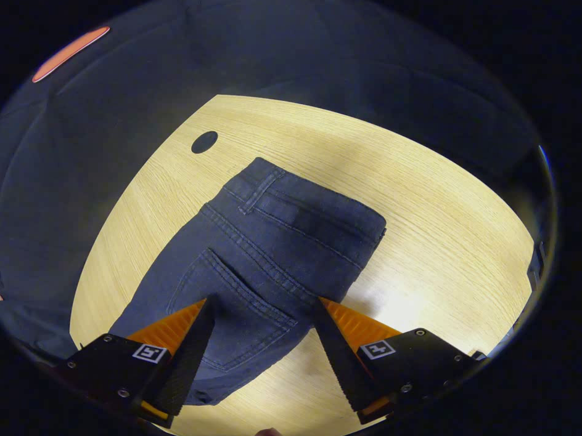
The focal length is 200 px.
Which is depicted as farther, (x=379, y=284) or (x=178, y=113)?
(x=178, y=113)

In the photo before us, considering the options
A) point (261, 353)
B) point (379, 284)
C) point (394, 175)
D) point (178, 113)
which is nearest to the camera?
point (261, 353)

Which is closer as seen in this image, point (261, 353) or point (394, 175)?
point (261, 353)

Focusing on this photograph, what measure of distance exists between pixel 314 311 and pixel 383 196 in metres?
0.14

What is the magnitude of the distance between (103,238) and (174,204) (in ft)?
0.88

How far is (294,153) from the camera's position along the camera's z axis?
24.2 centimetres

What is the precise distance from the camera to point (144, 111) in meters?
0.26

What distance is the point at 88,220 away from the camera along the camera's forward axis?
27.6 centimetres

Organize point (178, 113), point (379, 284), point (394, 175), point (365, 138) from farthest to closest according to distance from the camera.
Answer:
point (178, 113)
point (365, 138)
point (394, 175)
point (379, 284)

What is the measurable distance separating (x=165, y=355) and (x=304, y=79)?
2.234ft

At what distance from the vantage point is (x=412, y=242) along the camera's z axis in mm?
164

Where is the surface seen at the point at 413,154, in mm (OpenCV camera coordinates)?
(156, -87, 200)

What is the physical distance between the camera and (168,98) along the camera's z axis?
289 millimetres

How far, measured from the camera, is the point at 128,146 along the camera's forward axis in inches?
11.20

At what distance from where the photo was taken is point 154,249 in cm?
24.1

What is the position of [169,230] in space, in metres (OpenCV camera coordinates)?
(-0.174, 0.020, 0.246)

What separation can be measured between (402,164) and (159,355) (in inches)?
10.85

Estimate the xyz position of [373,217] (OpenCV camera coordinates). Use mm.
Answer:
(73, -1, 165)

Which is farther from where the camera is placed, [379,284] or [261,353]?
[379,284]

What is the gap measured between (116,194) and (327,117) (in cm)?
47.1

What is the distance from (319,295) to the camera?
0.15m

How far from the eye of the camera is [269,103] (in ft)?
1.02

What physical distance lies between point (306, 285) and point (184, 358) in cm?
11.2
